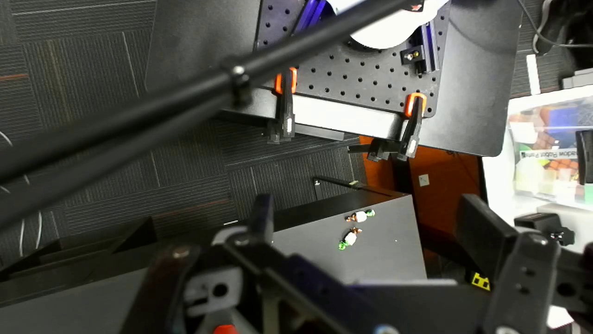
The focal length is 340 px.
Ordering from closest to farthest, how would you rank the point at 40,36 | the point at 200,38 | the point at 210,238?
the point at 200,38, the point at 210,238, the point at 40,36

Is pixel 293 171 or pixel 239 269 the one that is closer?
pixel 239 269

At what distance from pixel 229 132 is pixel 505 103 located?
1.032 m

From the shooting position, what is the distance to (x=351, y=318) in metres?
0.073

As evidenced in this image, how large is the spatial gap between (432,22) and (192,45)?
0.367m

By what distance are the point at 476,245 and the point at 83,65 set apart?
1.520 meters

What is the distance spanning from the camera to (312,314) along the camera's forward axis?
79mm

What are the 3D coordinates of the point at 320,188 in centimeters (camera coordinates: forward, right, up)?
(152.0, 9.4, -9.2)

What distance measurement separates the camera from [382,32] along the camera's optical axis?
0.485m

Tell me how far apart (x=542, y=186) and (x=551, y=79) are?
4.144 feet

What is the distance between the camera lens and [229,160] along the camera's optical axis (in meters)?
1.414

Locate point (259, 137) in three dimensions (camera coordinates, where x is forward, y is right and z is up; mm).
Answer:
(1436, -169, 127)

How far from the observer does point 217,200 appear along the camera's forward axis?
55.37 inches

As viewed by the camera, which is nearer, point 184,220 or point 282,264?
point 282,264

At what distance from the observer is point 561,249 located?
12.0cm

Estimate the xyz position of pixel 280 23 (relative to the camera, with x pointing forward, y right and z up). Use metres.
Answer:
(0.485, -0.027, 0.205)

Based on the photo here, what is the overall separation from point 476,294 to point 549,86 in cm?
216.5

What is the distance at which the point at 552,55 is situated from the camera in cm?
178.4

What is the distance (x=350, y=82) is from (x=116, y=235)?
1.188 metres

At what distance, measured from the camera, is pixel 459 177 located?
168.9 cm

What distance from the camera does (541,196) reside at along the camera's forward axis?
2.880 ft

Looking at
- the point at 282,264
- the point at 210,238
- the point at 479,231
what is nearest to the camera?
the point at 282,264

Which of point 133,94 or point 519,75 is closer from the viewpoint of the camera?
point 133,94
